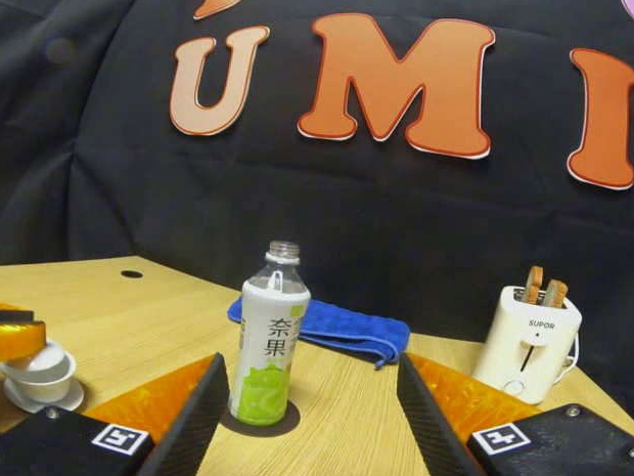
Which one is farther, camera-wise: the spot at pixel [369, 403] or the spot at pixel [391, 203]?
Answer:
spot at pixel [391, 203]
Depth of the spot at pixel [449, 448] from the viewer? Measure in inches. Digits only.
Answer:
2.8
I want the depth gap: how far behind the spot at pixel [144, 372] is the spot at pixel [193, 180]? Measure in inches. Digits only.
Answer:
14.0
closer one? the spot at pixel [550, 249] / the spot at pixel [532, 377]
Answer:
spot at pixel [532, 377]
